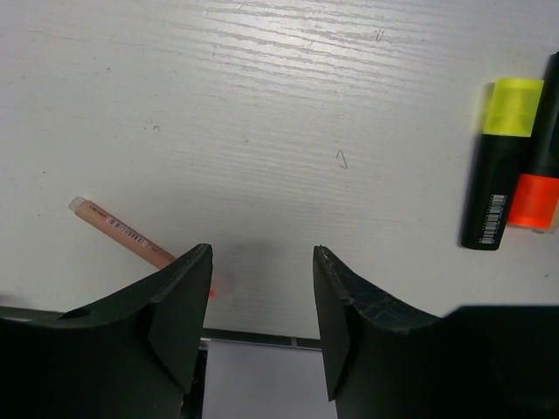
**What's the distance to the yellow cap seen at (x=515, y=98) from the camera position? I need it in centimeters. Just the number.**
19.4

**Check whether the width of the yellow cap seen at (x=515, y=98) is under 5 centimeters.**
Yes.

